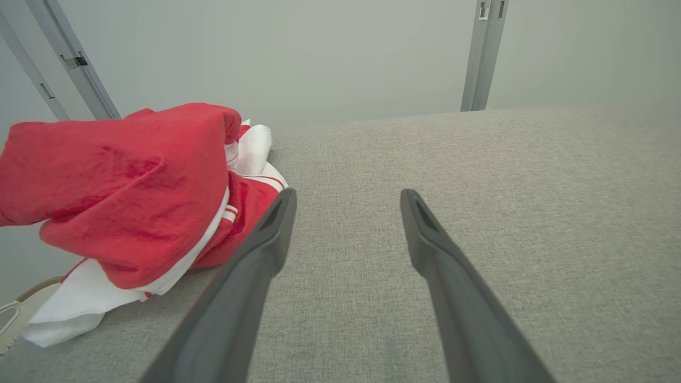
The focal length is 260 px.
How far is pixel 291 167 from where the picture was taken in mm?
321

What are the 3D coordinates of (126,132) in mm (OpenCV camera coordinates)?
(-143, -34, 166)

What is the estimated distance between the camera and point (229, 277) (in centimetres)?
6.5

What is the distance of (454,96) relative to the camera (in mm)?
690

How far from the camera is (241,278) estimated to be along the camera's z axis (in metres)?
0.07

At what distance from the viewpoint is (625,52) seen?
2.025 feet

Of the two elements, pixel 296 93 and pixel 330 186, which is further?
pixel 296 93

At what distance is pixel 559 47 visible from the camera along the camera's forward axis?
2.024ft

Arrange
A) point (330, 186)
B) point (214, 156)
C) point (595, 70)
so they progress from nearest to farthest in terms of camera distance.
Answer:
1. point (214, 156)
2. point (330, 186)
3. point (595, 70)

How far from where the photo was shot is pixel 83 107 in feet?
2.26

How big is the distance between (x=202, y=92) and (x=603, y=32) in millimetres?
1020

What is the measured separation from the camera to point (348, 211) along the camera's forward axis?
245mm

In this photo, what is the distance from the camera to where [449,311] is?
6.4 centimetres

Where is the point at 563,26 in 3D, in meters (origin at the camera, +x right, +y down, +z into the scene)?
(0.527, -0.375, 0.591)

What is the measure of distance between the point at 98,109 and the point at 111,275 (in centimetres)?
83.2

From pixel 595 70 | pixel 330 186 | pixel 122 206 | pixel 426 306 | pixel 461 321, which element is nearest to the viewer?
pixel 461 321

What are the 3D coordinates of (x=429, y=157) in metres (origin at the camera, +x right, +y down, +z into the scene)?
(0.101, -0.031, 0.302)

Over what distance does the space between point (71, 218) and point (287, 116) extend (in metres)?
0.60

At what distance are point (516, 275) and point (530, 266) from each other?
0.01m

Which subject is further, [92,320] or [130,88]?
[130,88]

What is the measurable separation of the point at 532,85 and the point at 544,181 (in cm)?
58.6

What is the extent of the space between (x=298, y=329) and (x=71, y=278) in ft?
0.60

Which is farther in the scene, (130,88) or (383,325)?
(130,88)
